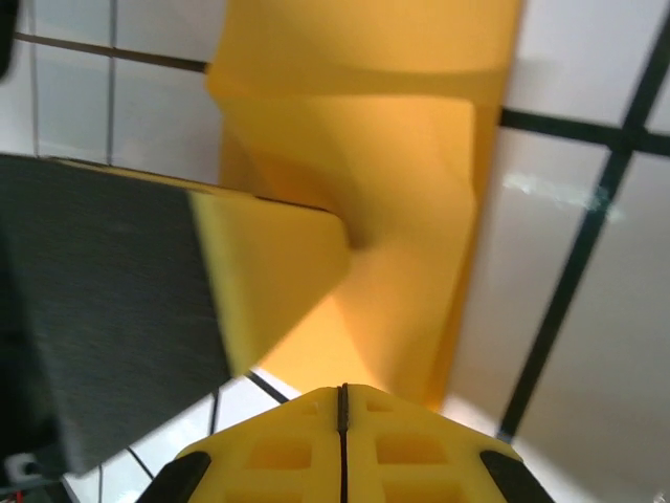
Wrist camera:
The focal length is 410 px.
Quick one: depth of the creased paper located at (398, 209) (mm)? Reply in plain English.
The creased paper located at (398, 209) sits about 103 mm away.
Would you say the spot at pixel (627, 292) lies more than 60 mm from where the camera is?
Yes
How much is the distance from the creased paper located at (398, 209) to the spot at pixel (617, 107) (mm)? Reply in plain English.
My estimate is 48 mm.
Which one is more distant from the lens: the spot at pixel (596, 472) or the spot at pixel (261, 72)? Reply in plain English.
The farther one is the spot at pixel (261, 72).
